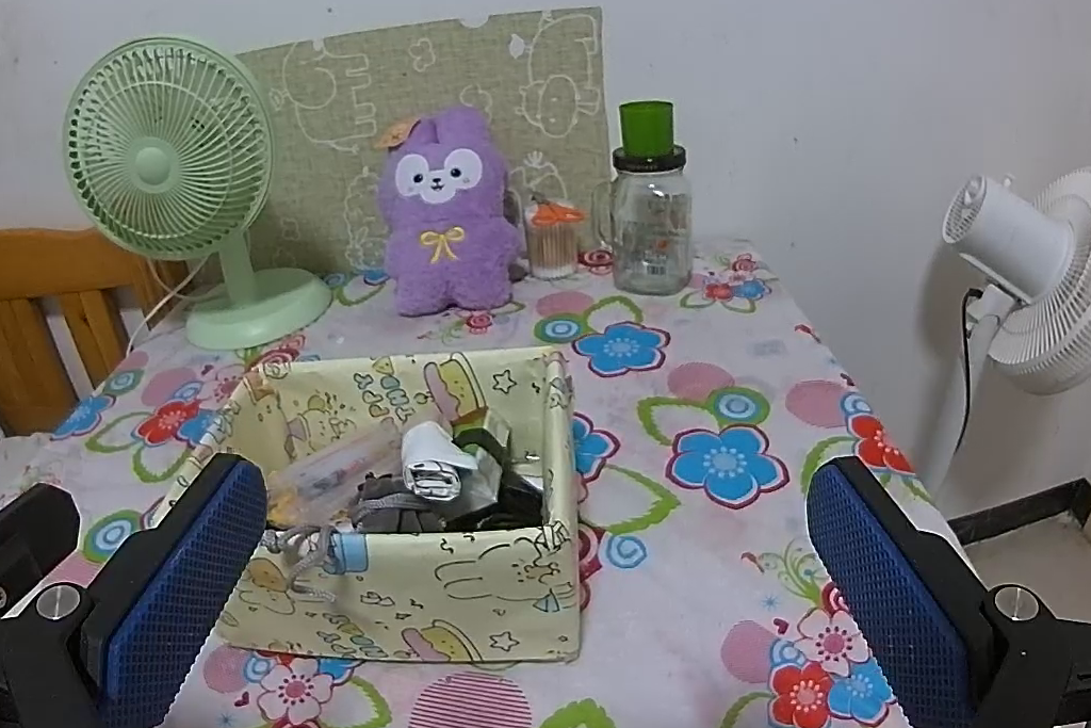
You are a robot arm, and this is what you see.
Input: Which direction, left or right in the image, do you nudge the purple plush toy to move it nearer the white floor fan at pixel (1070, 262)?
Output: Right.
Input: If the white floor fan at pixel (1070, 262) rolls and bumps the purple plush toy, does the purple plush toy get pushed left or right as the camera sees it?
Output: Left.
Input: Would a line sliding down from the top of the photo reach the purple plush toy before the green cap at pixel (649, 128)?
Output: No.
Input: Suppose the wrist-camera picture is spun 180 degrees. Of the green cap at pixel (649, 128) or the purple plush toy, which ends up closer to the image's bottom?
Output: The green cap.
Input: With pixel x growing to the right, is the x of the green cap at pixel (649, 128) minus the x of the green fan at pixel (164, 138) positive or negative?
Output: Positive.
Input: Which of the green fan at pixel (164, 138) or the white floor fan at pixel (1070, 262) leaves more empty space between itself and the bottom of the image?
Output: The green fan.
